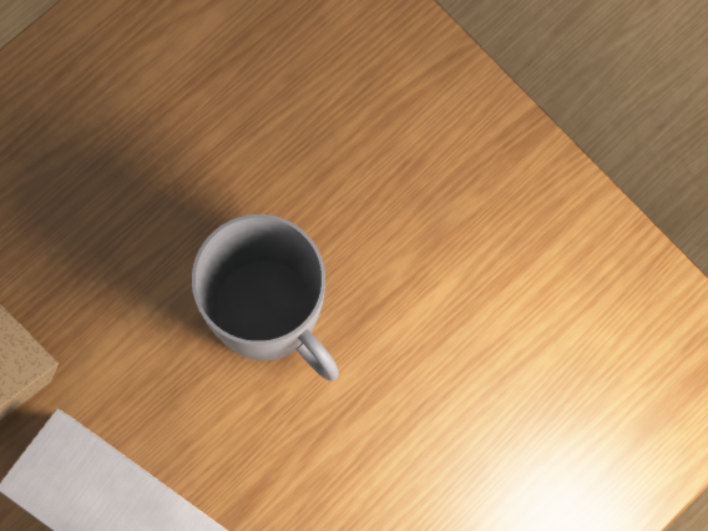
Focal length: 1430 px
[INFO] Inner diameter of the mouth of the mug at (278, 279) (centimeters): 8.8
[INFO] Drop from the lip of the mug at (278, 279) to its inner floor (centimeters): 11.6
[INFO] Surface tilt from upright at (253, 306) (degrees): 90
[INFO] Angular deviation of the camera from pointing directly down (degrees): 12
